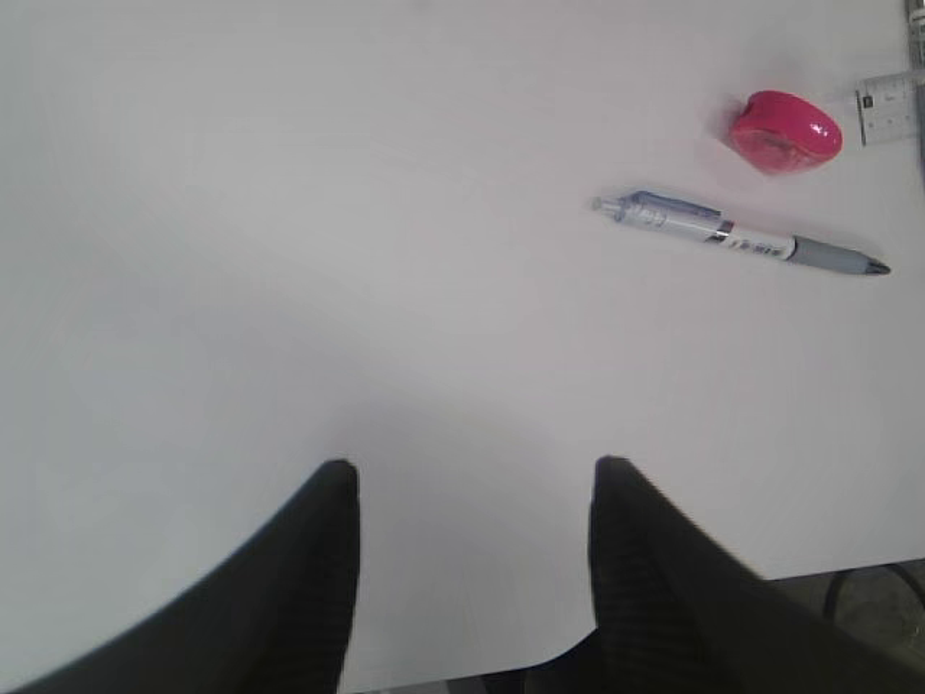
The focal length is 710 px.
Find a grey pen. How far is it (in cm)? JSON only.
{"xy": [646, 210], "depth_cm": 30.5}
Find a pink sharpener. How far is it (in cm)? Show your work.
Location: (782, 133)
Edge pixels: (744, 111), (824, 161)
Size in pixels = √((824 − 744)² + (161 − 111)²) = 94 px
True size ≈ 3.8 cm
Distance = focal length × true size ÷ size in pixels = 710 × 3.8 ÷ 94 = 28.7 cm
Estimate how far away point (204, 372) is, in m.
0.28
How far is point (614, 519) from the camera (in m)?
0.10
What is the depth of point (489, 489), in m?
0.31
